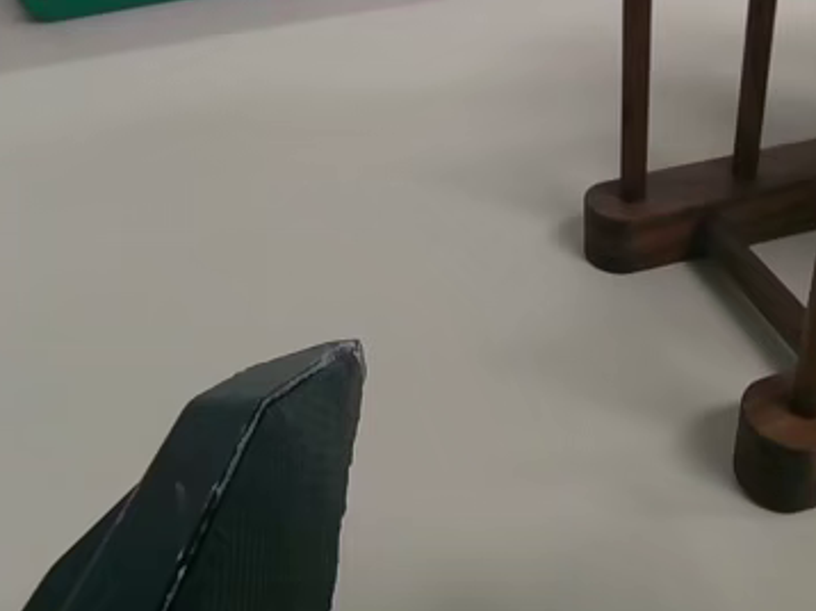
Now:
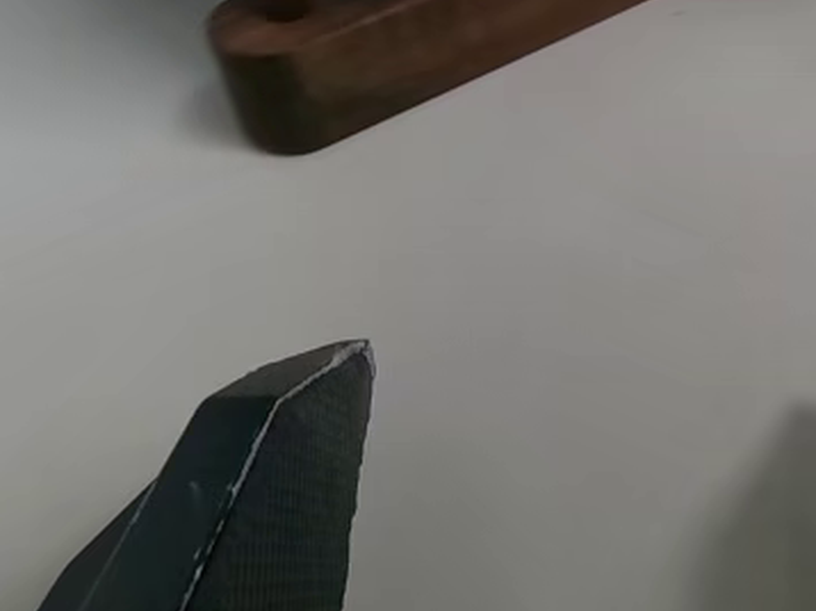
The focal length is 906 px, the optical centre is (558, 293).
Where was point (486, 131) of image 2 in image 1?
out of view
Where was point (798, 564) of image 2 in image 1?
out of view
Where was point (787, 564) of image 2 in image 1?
out of view
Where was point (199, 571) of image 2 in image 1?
on the gripper
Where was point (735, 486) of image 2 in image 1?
out of view
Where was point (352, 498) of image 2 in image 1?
on the gripper
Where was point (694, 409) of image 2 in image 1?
out of view
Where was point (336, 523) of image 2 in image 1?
on the gripper
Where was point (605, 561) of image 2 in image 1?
out of view
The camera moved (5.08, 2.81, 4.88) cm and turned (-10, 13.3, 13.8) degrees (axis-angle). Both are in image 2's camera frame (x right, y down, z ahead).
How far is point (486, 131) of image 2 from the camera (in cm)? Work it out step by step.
Match in image 1: out of view, so can't triangulate
Estimated depth ≈ 15.0 cm
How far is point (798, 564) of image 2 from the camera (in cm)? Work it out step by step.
Match in image 1: out of view, so can't triangulate
Estimated depth ≈ 9.7 cm
